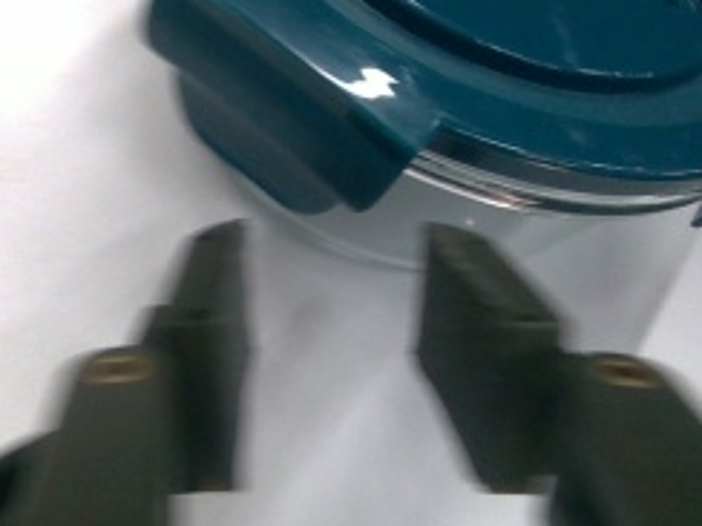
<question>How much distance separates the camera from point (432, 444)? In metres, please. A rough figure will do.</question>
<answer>0.14 m</answer>
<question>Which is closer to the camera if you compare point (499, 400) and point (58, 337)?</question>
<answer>Point (499, 400)</answer>
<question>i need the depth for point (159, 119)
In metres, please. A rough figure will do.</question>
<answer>0.16 m</answer>
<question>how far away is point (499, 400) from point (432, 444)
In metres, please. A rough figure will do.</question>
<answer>0.06 m</answer>
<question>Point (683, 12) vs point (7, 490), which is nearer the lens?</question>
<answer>Point (7, 490)</answer>
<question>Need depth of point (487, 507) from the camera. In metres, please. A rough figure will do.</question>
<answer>0.14 m</answer>
